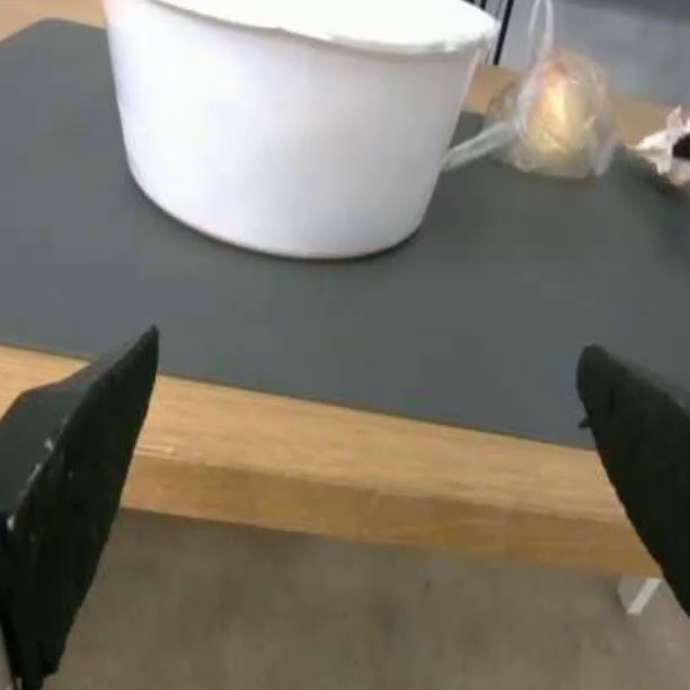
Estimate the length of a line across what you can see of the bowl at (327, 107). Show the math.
True span ~ 18.5 cm
Endpoints: (117, 107), (461, 107)
Span in pixels = 461 - 117 = 344 px
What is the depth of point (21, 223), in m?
0.274
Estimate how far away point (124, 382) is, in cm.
10.9
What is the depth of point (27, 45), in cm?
45.4
